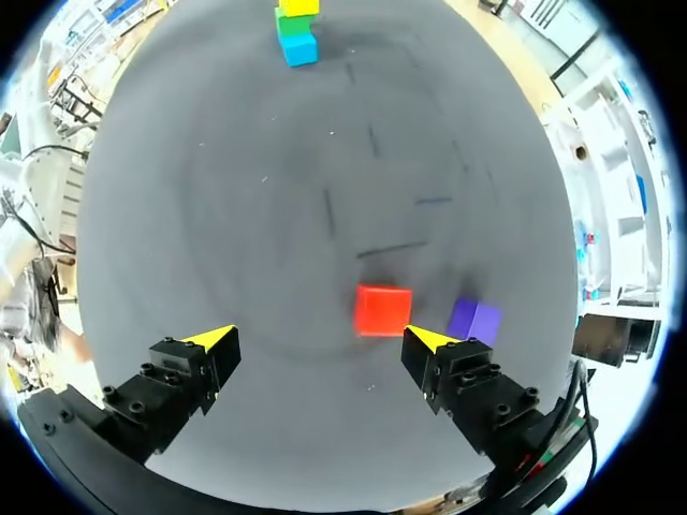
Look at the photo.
viewer distance to the surface at 189,351 (inches) ... 2.5
the surface at 350,398 camera range (inches) ... 6.0
the surface at 491,180 camera distance (inches) ... 6.6
measured distance the surface at 491,180 to the surface at 229,129 (inches) ... 9.8
